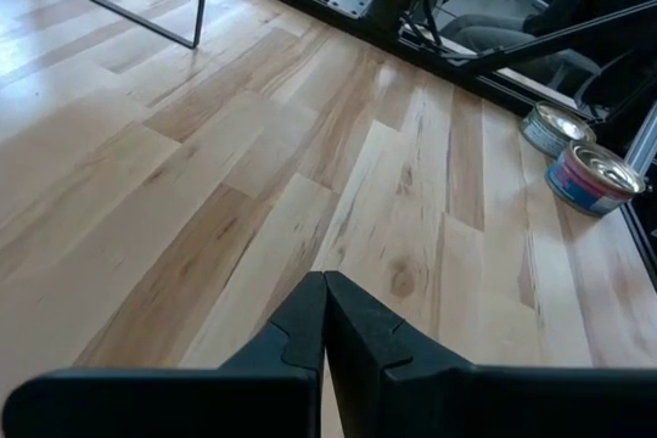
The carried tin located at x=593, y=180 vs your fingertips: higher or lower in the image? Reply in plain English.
In the image, the carried tin located at x=593, y=180 appears higher than the fingertips.
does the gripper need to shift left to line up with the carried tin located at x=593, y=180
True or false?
False.
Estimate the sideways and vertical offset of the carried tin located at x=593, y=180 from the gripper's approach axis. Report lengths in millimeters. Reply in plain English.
The gripper should go 311mm to the right and 45mm down.
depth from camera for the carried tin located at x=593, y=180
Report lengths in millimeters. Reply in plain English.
415mm from the camera.
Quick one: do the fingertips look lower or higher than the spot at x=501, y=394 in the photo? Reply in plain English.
In the photo, the fingertips appear higher than the spot at x=501, y=394.
